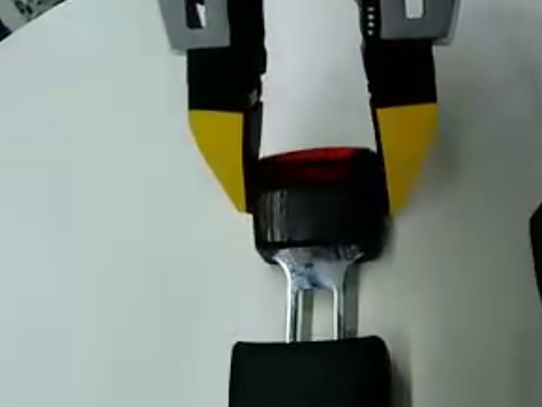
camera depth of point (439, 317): 131 millimeters
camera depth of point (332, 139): 190 millimeters
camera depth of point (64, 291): 187 millimeters
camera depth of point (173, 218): 190 millimeters
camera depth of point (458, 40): 214 millimeters
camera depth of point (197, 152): 211 millimeters
